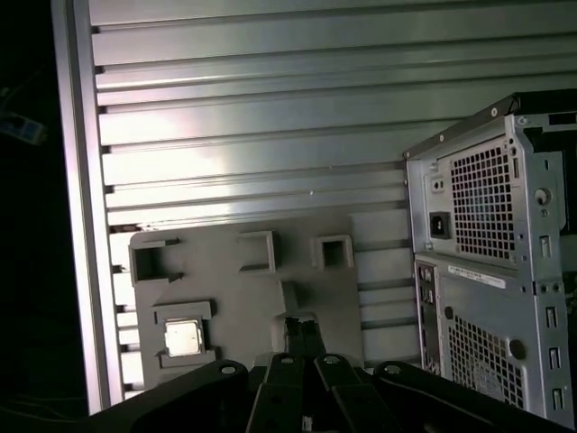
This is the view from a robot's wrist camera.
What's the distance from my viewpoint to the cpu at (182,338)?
33.6 centimeters.
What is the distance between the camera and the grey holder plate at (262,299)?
35.1 centimeters.
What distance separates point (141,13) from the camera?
35.3 centimeters.
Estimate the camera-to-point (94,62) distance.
35.2 centimeters.
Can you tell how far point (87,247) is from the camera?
35.4 centimeters.
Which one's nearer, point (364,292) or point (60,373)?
Point (364,292).
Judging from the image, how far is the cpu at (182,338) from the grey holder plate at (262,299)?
8.4 centimeters.
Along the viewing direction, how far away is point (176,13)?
35.4 centimeters.
